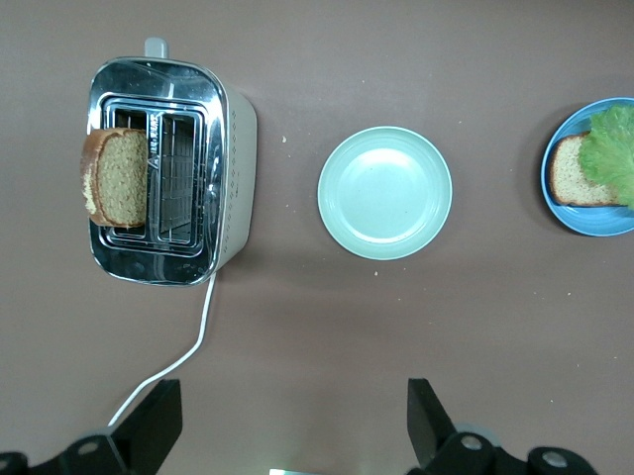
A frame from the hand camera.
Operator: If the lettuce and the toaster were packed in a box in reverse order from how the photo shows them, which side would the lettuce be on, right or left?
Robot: Left
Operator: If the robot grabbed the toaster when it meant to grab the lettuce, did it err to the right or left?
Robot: Left
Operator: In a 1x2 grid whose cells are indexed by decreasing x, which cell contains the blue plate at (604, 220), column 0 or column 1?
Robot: Column 0
